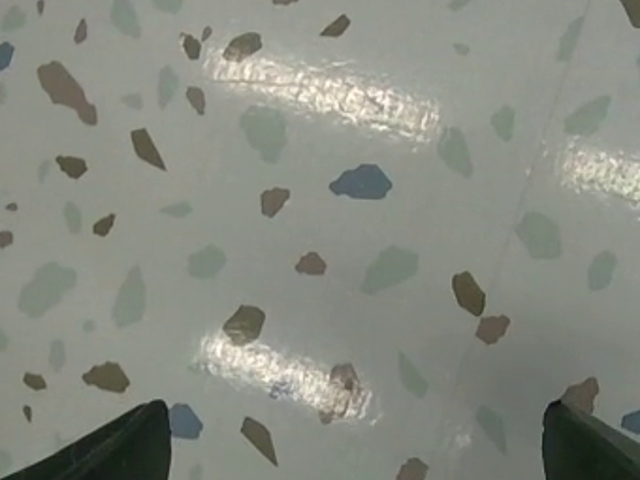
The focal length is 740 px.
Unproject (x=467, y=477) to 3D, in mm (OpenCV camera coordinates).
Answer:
(45, 72, 218)

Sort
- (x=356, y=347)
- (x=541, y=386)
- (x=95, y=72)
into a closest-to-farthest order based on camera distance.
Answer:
(x=541, y=386) < (x=356, y=347) < (x=95, y=72)

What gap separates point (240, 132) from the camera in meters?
0.250

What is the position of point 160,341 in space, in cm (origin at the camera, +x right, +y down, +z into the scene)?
(-5.5, 3.5, 25.6)

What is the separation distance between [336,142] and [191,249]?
6.1cm

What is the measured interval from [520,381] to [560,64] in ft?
0.302

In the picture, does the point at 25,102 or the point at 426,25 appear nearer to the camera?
the point at 426,25

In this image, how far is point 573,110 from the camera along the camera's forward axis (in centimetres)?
21.4

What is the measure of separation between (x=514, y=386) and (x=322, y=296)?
0.217ft

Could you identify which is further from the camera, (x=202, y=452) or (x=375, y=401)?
(x=202, y=452)

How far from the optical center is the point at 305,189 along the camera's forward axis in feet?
0.790

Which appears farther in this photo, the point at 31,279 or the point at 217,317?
the point at 31,279

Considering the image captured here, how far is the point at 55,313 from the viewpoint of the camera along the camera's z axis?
272 mm

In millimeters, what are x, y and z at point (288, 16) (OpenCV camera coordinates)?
(-9, -70, 246)

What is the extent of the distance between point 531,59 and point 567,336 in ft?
0.265

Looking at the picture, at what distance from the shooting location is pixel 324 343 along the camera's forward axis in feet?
0.774

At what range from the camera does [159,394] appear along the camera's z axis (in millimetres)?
256

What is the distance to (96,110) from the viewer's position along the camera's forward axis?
0.270 meters

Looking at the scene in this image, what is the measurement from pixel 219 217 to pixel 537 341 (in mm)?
111

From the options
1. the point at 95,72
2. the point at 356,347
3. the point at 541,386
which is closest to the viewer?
the point at 541,386

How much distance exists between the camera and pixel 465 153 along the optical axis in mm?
224

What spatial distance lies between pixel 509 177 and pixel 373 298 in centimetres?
5.5

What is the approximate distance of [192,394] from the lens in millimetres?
251
